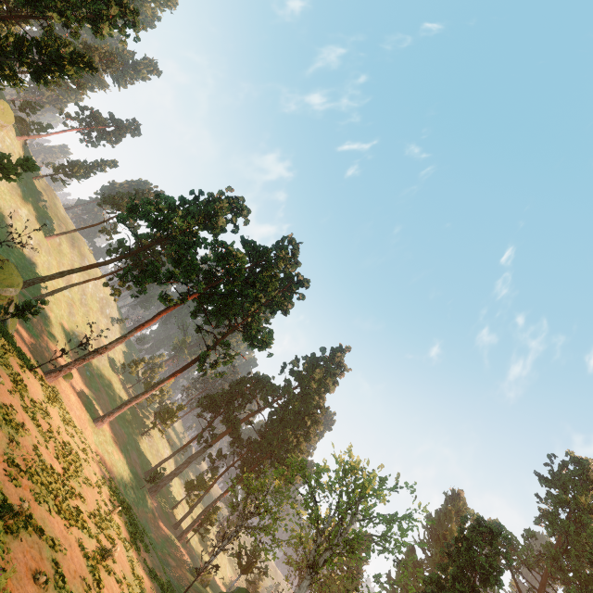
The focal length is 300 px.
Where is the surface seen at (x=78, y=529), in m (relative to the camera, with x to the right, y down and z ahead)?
(-11.29, 12.06, 15.34)

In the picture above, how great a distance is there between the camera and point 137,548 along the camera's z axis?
73.7ft

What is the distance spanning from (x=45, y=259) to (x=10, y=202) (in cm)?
1003

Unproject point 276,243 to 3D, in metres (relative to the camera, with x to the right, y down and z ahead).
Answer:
(-3.17, -8.47, 47.16)

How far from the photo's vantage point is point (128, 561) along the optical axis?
19.3 m

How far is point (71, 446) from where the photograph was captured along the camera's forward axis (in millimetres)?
22516

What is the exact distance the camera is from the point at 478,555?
31578mm

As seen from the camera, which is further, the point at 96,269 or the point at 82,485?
the point at 96,269

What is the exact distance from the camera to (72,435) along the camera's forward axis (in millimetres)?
24484

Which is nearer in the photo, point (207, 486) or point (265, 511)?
point (265, 511)

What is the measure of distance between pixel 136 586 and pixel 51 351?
29856mm

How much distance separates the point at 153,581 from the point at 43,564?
50.2ft

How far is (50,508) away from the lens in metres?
14.0

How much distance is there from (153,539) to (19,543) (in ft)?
101

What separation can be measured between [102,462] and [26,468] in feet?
68.8

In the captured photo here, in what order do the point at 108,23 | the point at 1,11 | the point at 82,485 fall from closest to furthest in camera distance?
the point at 82,485 → the point at 108,23 → the point at 1,11

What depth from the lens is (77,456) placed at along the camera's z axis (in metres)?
22.2

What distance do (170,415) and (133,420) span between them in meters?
6.13

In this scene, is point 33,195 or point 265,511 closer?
point 265,511

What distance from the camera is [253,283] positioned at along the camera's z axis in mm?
43188

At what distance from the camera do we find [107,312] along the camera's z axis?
237 feet

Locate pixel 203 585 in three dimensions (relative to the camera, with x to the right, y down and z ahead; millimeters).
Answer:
(-10992, 34070, 35000)

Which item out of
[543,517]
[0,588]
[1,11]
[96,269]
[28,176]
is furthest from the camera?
[96,269]
